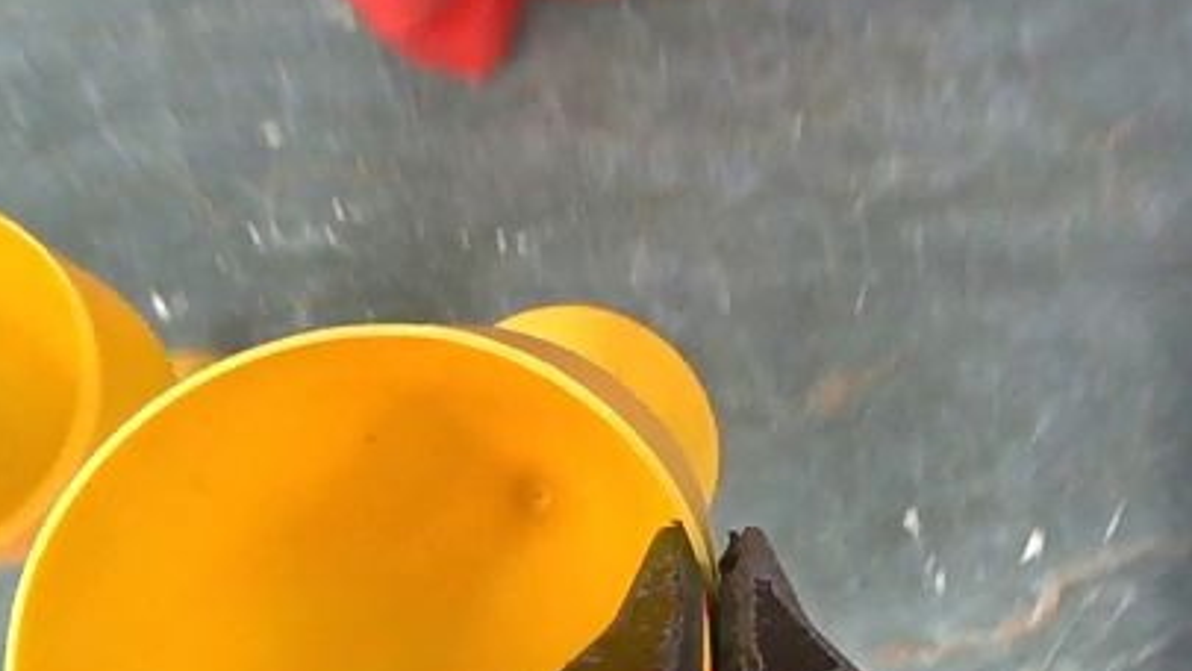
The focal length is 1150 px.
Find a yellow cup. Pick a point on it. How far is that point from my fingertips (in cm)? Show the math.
Where the fingertips would meet: pixel (715, 566), depth ≈ 14.9 cm
Yellow cup: pixel (354, 542), depth ≈ 17.4 cm
Forward = object depth − fingertip depth = 17.4 − 14.9 = 2.5 cm
Right of the fingertips ≈ -5.5 cm
Down from the fingertips ≈ -0.1 cm
Total distance = √(forward² + right² + down²) = √(2.5² + (-5.5)² + (-0.1)²) = 6.0 cm
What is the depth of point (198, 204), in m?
0.419
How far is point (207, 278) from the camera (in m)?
0.416
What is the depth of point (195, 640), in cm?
15.1
